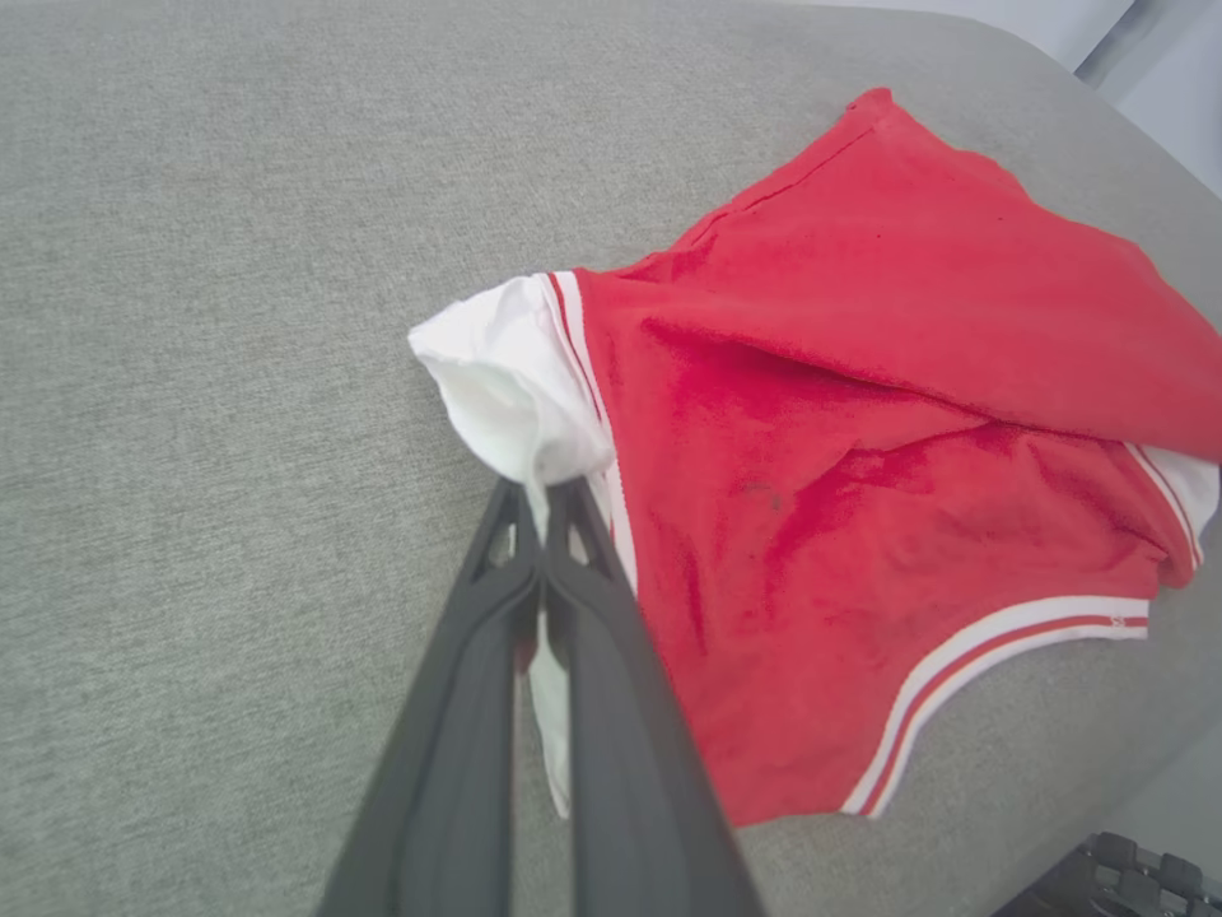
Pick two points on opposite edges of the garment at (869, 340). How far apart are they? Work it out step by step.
Real size ≈ 22.2 cm
Edges: (771, 174), (1049, 643)
Size in the image = √((1049 − 771)² + (643 − 174)²) = 545 px
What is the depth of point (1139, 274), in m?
0.29
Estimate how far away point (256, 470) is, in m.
0.18
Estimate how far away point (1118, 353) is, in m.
0.26
